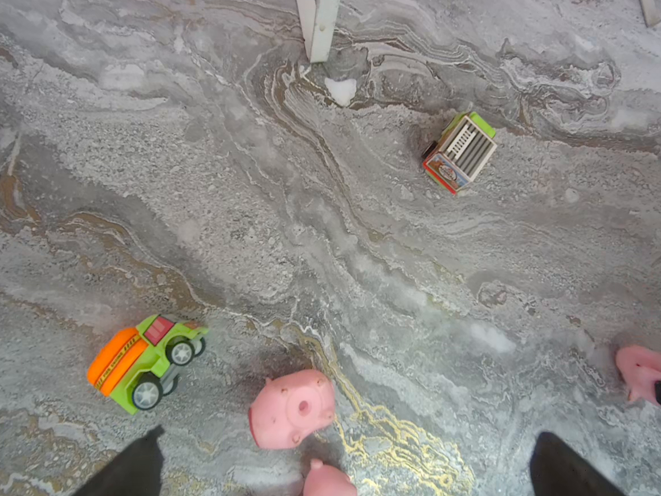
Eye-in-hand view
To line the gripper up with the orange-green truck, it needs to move 9.7 centimetres left.
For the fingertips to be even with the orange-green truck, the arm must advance 7.6 centimetres.
